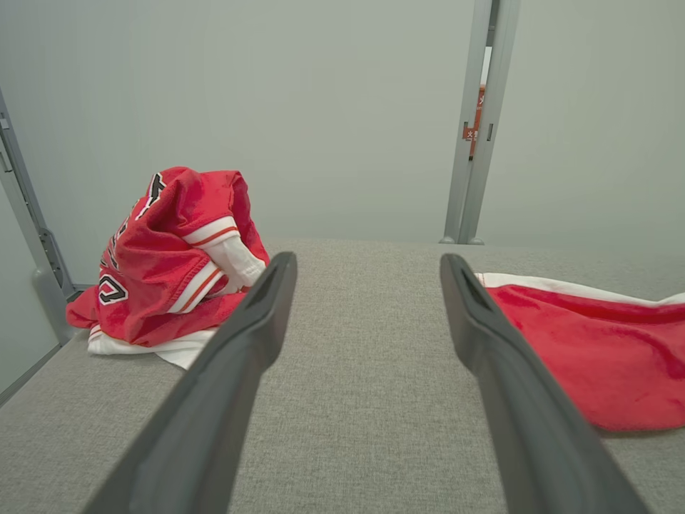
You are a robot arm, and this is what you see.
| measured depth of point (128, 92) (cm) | 70.4 |
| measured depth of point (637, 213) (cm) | 75.4 |
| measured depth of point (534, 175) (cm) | 73.6 |
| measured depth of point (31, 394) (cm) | 28.5 |
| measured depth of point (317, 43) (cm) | 64.8 |
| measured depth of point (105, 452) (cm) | 23.1 |
